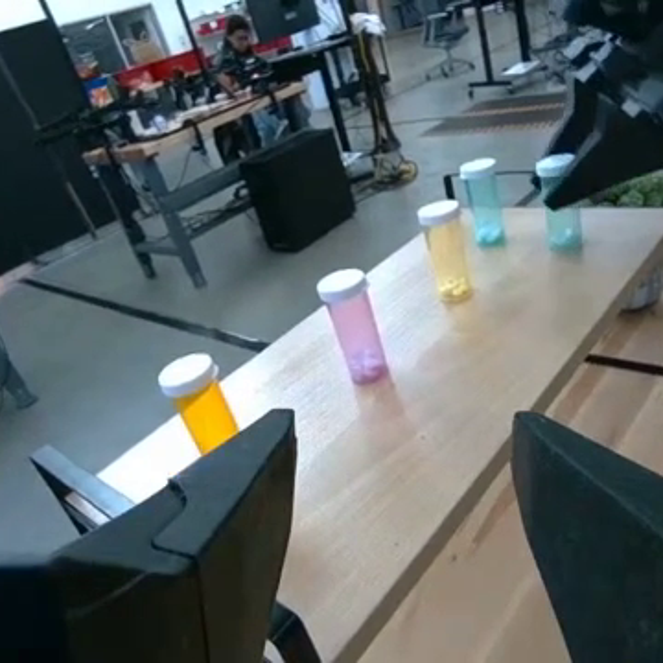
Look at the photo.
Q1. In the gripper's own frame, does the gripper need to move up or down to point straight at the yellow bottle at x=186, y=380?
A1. The gripper should go down.

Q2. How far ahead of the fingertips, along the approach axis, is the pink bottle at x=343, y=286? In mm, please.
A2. About 206mm, forward only.

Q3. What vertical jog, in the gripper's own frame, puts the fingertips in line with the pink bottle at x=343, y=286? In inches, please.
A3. The gripper should go 1.1in down.

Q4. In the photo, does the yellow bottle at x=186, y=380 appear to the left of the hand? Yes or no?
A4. yes

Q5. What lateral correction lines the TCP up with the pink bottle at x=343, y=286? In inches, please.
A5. 0.8in to the left, roughly.

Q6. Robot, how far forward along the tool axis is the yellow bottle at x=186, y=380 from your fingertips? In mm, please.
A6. 150mm.

